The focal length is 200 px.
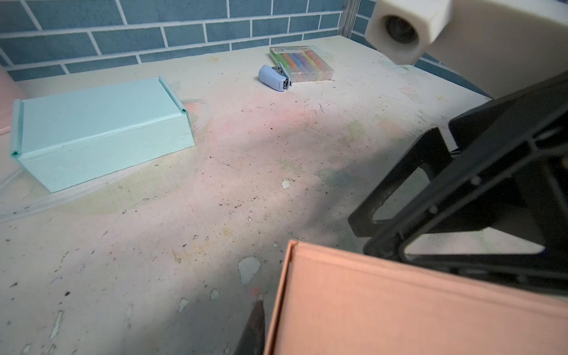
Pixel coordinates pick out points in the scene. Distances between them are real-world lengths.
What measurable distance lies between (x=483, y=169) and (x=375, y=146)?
0.25 metres

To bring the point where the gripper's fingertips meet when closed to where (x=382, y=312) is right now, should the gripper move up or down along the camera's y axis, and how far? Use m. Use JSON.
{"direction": "up", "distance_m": 0.017}

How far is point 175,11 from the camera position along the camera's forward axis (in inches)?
16.50

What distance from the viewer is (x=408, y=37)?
106mm

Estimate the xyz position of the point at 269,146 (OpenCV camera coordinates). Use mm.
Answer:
(-10, -61, 276)

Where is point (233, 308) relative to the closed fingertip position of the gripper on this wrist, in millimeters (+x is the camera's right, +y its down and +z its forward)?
(-32, 31, 59)

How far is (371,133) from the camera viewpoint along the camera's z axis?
1.043 ft

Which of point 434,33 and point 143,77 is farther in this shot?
point 143,77

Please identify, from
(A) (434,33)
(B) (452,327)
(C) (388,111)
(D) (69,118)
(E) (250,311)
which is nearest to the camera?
(B) (452,327)

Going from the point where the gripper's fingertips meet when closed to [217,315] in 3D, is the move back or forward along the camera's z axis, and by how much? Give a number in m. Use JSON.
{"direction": "forward", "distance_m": 0.056}

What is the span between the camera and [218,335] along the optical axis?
0.467ft

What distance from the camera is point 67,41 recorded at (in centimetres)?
35.9

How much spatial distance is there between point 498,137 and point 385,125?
30.0 cm

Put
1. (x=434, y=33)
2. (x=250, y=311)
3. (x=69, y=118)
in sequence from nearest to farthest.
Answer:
(x=434, y=33)
(x=250, y=311)
(x=69, y=118)

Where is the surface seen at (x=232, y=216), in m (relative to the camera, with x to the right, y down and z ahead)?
(-0.045, 0.022, 0.203)

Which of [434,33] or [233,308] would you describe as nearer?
[434,33]

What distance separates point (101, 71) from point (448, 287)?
548mm

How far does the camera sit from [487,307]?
0.206ft

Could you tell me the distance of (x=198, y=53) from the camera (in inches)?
19.35

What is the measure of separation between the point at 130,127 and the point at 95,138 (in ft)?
0.10

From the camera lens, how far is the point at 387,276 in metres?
0.07

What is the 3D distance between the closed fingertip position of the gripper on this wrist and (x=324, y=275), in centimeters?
3.9

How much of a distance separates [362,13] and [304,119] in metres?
0.59

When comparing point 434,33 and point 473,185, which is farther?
point 434,33

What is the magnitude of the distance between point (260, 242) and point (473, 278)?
0.14 meters

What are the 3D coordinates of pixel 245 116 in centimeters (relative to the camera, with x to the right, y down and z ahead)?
(-4.9, -11.4, 31.7)

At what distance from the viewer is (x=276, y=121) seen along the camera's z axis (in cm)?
31.6
